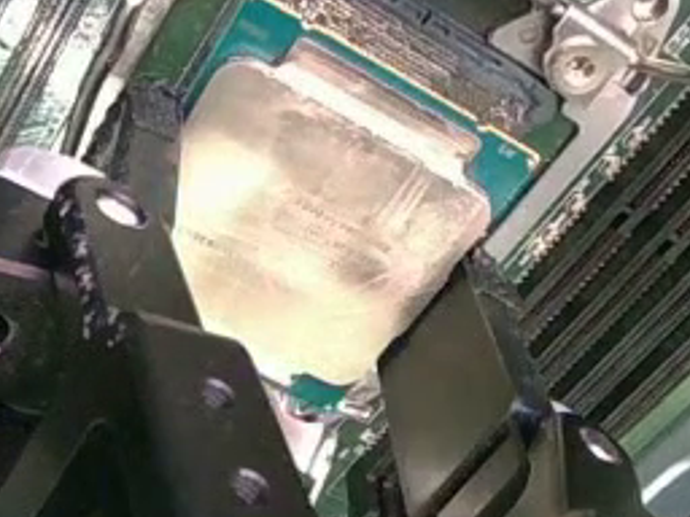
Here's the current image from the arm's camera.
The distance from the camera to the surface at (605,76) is 16.6 centimetres.
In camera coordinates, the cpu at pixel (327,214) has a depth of 14.4 centimetres.
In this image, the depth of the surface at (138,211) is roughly 11.5 centimetres.
